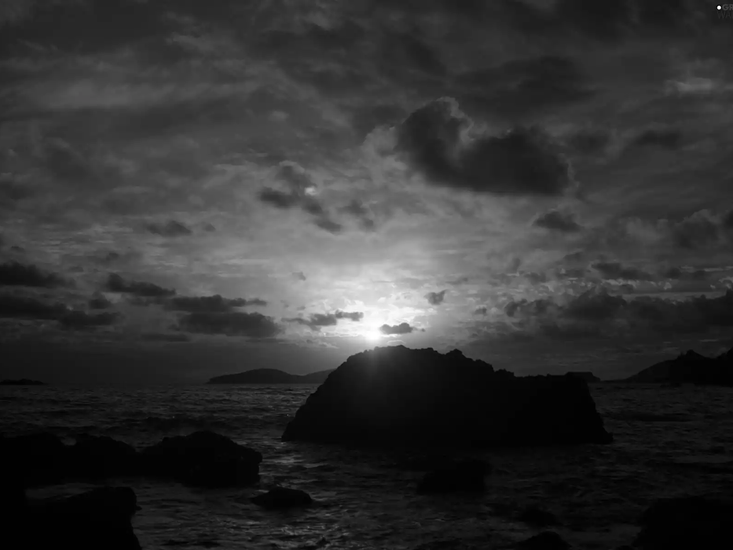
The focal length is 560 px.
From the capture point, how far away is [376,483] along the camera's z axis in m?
24.5

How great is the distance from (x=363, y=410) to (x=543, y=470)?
13.7 meters

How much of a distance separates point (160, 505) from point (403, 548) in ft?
32.0

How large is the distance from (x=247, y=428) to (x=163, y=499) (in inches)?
1032

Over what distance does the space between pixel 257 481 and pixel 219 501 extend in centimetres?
403

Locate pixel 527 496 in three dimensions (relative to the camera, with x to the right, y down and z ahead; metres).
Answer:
(6.11, 8.49, 21.83)

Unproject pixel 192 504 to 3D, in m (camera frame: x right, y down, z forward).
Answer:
(-6.40, 8.46, 20.36)

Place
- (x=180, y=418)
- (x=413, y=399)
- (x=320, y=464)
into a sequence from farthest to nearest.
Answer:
(x=180, y=418)
(x=413, y=399)
(x=320, y=464)

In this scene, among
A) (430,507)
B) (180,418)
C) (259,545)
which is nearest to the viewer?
(259,545)

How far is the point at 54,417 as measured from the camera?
2037 inches

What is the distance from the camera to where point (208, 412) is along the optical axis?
6125 cm

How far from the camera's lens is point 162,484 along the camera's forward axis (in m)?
24.1

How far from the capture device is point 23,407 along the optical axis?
63461mm

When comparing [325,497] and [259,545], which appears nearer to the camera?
[259,545]

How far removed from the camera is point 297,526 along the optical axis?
1763 centimetres

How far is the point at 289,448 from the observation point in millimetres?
35374

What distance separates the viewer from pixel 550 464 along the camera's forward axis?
29006 millimetres

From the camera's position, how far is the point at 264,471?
27.4 m

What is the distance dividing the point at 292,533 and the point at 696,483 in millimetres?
18209

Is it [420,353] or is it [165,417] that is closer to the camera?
[420,353]

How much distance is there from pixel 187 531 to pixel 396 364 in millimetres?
24631

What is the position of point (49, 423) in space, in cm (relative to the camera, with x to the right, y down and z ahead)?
(-2671, 1261, 4618)

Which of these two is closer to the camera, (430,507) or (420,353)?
(430,507)
